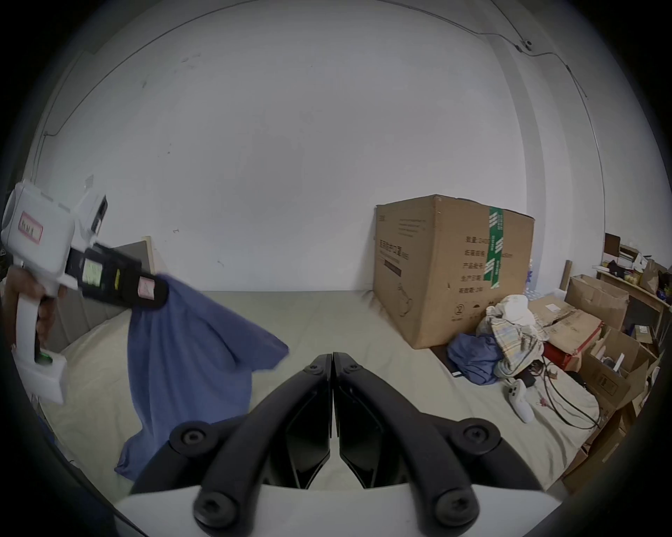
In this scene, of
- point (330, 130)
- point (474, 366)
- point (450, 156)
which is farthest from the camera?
point (450, 156)

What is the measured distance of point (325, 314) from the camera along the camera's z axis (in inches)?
33.88

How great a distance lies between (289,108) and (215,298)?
117.2cm

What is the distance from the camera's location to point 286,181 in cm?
101.1

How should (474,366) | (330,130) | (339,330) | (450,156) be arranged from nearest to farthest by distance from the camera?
(474,366) < (339,330) < (330,130) < (450,156)

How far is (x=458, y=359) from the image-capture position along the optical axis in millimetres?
503

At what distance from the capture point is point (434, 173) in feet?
3.461

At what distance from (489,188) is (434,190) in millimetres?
516

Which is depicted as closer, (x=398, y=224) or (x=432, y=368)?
(x=432, y=368)

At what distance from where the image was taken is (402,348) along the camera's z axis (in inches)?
24.36

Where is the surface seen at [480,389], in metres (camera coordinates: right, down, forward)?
(0.393, 0.330, 0.384)

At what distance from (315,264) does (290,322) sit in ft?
1.450

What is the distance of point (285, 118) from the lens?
90.9cm

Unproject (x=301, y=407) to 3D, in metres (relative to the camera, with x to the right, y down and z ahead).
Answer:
(-0.013, 0.053, 0.064)

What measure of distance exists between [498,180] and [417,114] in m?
0.797

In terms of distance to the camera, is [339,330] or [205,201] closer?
[339,330]

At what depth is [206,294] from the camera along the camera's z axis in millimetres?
1024

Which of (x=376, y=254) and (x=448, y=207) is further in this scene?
(x=376, y=254)

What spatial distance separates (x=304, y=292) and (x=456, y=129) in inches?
58.36

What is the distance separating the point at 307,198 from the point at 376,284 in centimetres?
62.2

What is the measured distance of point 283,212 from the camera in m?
1.052

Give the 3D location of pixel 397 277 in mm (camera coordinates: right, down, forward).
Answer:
(252, 35, 789)

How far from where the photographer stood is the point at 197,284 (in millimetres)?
1097
